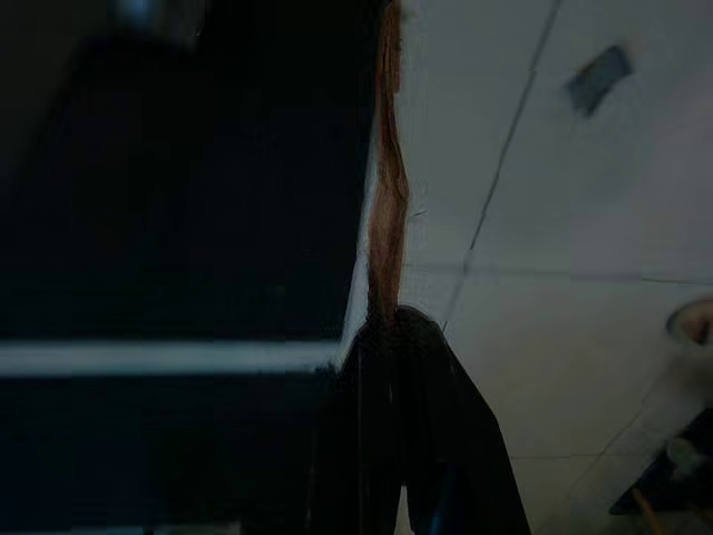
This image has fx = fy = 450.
What's the camera's distance to point (662, 377)?
Answer:
102.3 cm
Tell me the distance from the viewpoint to point (453, 368).
Answer:
8.4 cm
Estimate how far from the lens point (681, 255) is.
Answer:
84.5 cm
Would point (526, 120) be farther from the viewpoint than point (594, 280)? Reply YES or NO.
Answer:
NO
